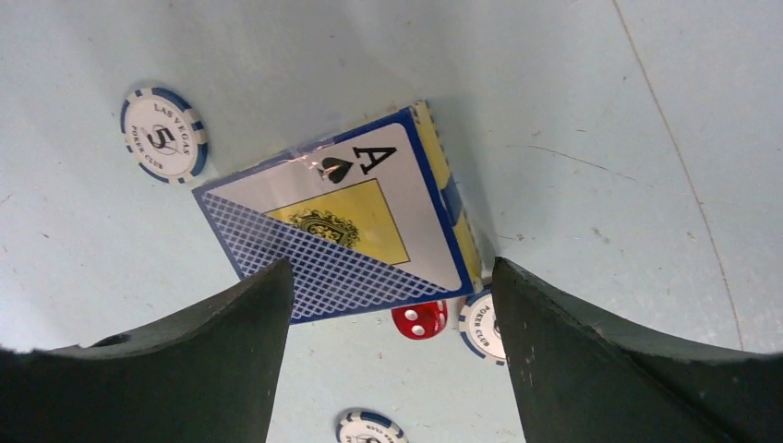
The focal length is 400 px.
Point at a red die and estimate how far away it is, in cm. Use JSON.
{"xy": [419, 318], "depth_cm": 15.2}
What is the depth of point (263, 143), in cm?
15.4
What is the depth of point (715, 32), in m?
0.106
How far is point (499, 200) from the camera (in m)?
0.140
